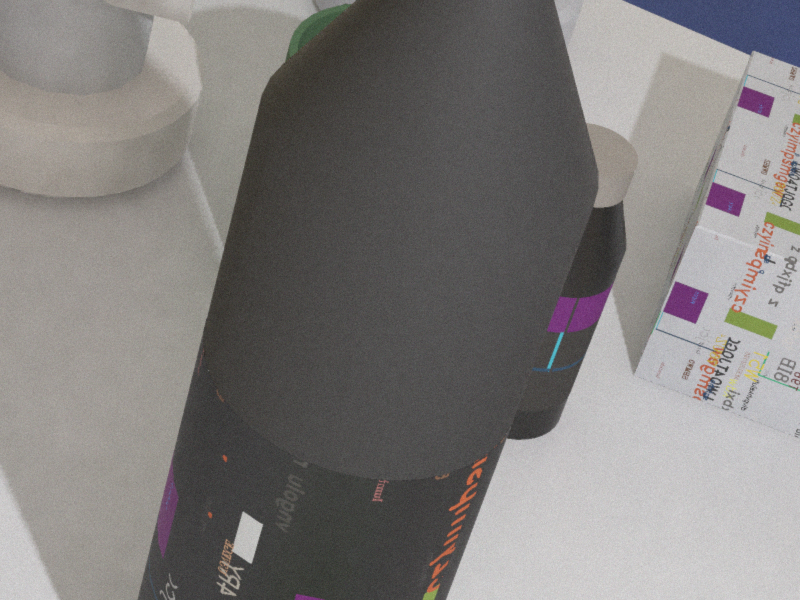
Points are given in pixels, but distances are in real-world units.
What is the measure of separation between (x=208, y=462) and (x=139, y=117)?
0.29 meters

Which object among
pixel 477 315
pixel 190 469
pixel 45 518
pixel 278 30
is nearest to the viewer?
pixel 477 315

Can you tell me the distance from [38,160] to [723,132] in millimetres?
271

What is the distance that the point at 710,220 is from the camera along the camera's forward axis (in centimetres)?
85.3

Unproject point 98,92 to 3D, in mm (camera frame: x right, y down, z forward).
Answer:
(-116, -80, 894)

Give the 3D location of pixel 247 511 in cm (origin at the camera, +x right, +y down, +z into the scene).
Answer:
(-4.1, 5.6, 61.9)

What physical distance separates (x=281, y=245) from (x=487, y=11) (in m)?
0.08

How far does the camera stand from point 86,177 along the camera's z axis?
88.8cm

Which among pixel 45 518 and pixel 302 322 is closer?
pixel 302 322

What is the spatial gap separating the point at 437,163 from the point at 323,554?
0.13 m

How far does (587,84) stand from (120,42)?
248 millimetres

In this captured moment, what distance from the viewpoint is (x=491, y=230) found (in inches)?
21.76

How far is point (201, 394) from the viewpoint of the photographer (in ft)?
2.04

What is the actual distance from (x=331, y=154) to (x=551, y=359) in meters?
0.29

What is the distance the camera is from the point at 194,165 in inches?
36.68

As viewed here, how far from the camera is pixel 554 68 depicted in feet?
1.82

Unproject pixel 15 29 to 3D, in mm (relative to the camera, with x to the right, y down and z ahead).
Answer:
(-145, -102, 875)

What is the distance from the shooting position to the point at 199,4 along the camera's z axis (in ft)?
3.33

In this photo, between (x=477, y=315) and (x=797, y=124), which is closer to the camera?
(x=477, y=315)

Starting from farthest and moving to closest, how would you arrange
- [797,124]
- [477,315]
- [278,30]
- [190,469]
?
[278,30]
[797,124]
[190,469]
[477,315]

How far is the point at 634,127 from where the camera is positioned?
1025 millimetres

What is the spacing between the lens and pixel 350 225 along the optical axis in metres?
0.55
